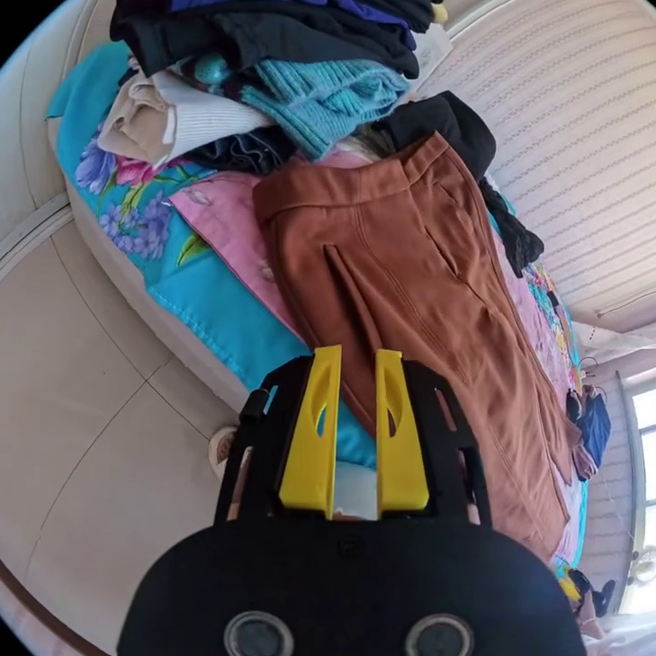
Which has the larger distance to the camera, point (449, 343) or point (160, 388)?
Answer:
Point (160, 388).
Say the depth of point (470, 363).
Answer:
26.9 cm.
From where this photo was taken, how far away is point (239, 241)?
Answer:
20.7 cm.
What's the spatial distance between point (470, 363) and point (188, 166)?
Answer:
38.3 cm.
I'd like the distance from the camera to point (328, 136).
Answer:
21.1 cm.
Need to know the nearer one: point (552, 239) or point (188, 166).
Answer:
Point (188, 166).
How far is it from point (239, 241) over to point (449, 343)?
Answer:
23.9 cm.
